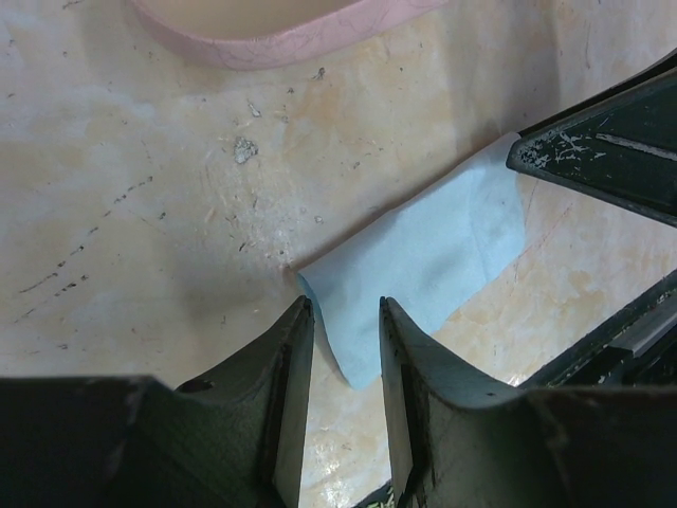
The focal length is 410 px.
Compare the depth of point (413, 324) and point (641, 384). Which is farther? Point (641, 384) is further.
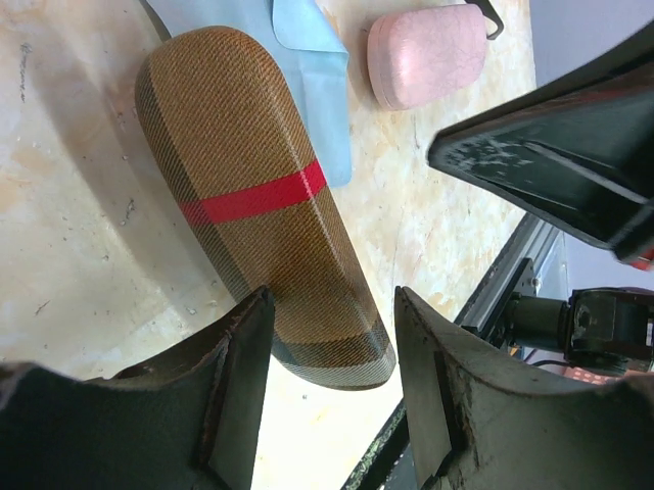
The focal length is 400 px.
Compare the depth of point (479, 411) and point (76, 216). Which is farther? Point (76, 216) is further.
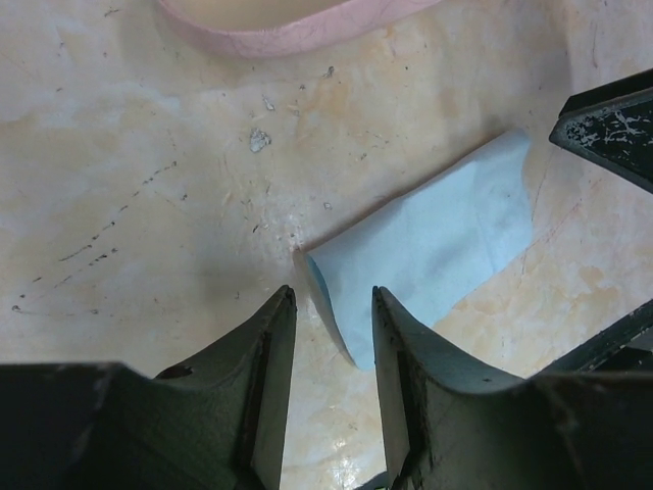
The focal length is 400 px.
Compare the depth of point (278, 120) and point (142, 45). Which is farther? Point (278, 120) is further.
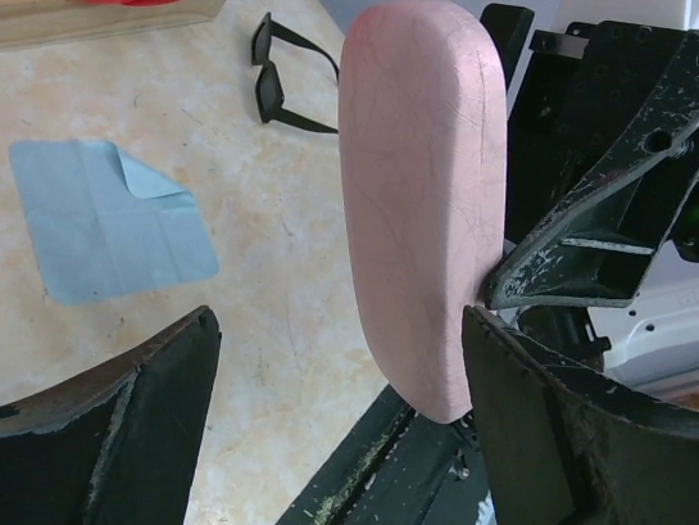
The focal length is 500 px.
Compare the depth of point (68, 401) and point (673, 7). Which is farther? Point (673, 7) is further.
